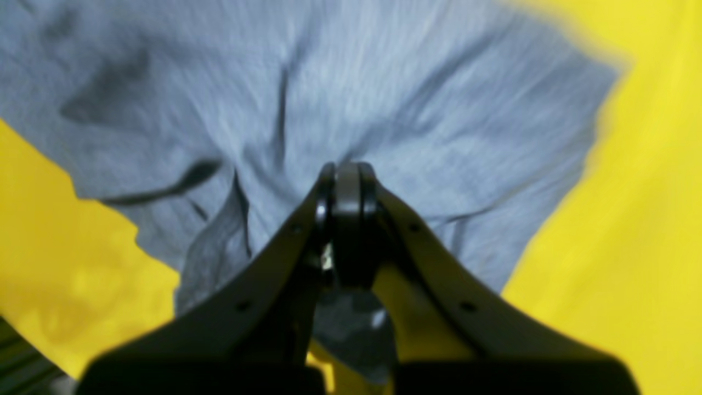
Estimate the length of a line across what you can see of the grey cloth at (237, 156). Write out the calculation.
Actual size ≈ 31.9 cm
Endpoints: (46, 156), (584, 156)
Apparent size = 584 - 46 = 538 px
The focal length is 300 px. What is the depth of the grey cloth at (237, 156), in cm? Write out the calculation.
Depth = focal length × actual size / apparent size = 300 × 31.9 / 538 = 17.8 cm
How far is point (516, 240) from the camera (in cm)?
17.9
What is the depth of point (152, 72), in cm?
17.6
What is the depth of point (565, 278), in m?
0.184
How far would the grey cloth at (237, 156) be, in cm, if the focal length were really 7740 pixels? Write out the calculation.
Depth = focal length × actual size / apparent size = 7740 × 31.9 / 538 = 458.9 cm
